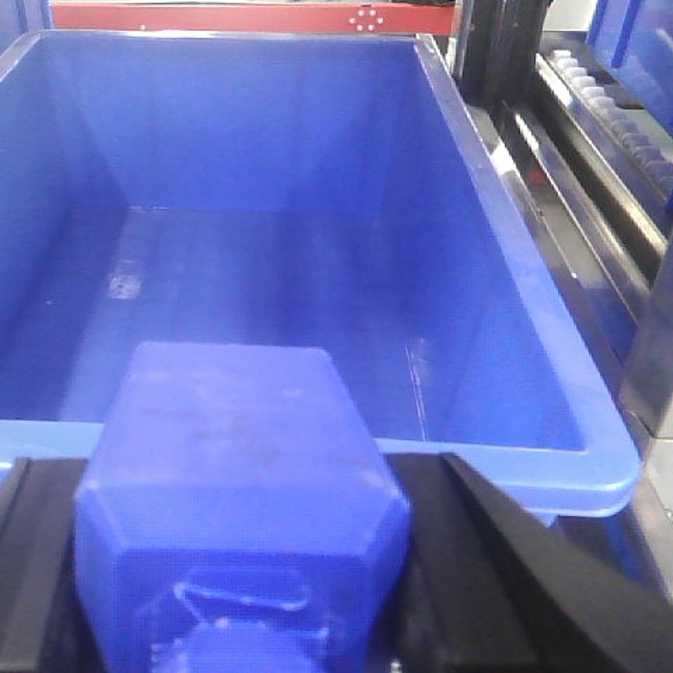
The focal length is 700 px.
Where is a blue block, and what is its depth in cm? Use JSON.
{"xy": [243, 511], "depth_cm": 7.6}
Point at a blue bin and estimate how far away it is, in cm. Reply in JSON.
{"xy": [121, 192], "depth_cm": 68.4}
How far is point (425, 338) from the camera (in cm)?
48.7
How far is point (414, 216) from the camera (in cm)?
54.3
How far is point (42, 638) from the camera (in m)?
0.069
